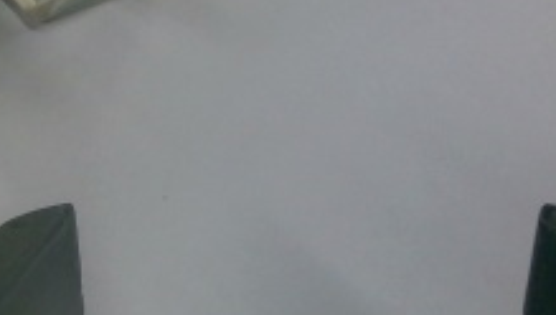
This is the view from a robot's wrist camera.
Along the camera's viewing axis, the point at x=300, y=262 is 18 centimeters out.
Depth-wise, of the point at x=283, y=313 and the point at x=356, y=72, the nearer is the point at x=283, y=313.
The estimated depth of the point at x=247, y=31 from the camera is 27 centimeters.
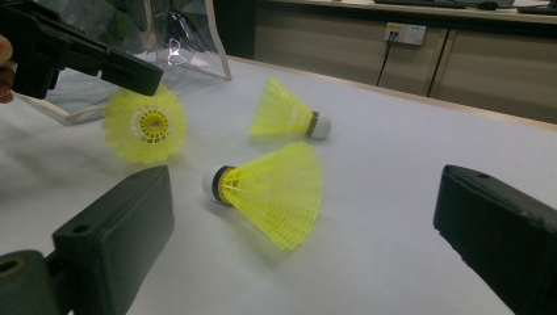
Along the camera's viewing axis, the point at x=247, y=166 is 19 centimeters out.
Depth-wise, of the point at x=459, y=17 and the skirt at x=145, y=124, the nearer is the skirt at x=145, y=124.
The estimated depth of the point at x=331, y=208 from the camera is 21 centimeters.
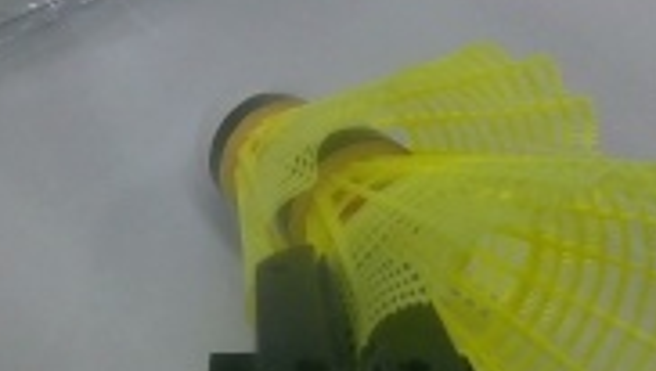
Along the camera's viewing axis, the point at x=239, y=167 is 16 centimeters out.
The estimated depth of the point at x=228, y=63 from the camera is 20 centimeters.
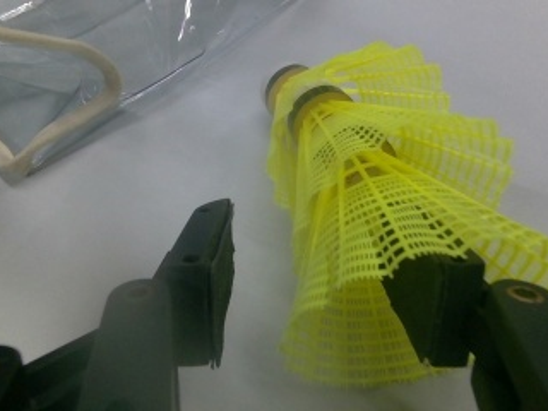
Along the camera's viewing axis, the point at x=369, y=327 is 9 centimeters out.
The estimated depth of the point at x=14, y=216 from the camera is 17 centimeters.
